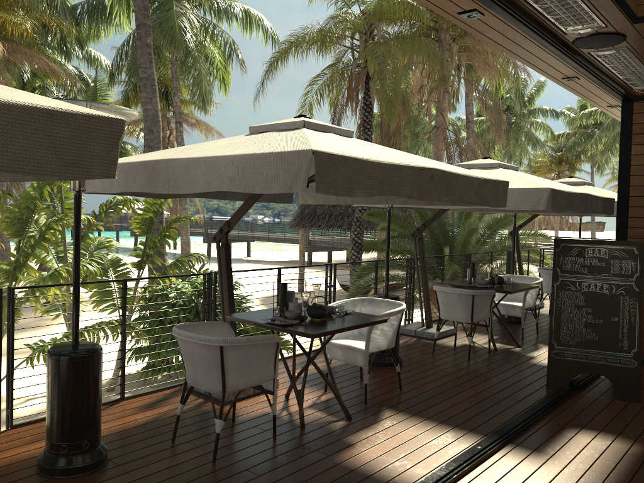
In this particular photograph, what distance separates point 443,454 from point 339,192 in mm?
1983

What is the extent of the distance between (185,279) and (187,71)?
12.4 metres

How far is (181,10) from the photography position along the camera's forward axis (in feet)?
68.6

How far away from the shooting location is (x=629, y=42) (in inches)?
172

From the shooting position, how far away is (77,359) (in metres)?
3.23

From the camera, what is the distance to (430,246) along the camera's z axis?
13515mm

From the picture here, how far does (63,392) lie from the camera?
322 centimetres

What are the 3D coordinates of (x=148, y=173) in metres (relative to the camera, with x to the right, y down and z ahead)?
(-1.13, -0.38, 3.64)

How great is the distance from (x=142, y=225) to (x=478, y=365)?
642cm

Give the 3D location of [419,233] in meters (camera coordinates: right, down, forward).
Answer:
(1.32, 0.04, 7.53)

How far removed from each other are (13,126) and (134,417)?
3058 mm

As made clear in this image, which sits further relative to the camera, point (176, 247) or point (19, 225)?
point (176, 247)

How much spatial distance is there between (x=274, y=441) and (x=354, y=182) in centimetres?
196

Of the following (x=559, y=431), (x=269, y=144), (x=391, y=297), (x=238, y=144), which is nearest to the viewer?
(x=269, y=144)

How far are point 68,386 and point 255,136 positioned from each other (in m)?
2.01

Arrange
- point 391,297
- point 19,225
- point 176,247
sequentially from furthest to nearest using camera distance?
point 176,247 → point 19,225 → point 391,297

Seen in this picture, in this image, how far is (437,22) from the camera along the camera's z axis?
56.9 feet

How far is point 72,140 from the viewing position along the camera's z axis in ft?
5.96

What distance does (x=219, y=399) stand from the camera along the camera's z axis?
4.58 m

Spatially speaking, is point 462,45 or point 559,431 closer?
point 559,431

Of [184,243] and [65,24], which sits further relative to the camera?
[184,243]

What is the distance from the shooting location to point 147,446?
366cm

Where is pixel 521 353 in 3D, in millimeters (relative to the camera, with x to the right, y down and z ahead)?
(2336, 1435, 6543)
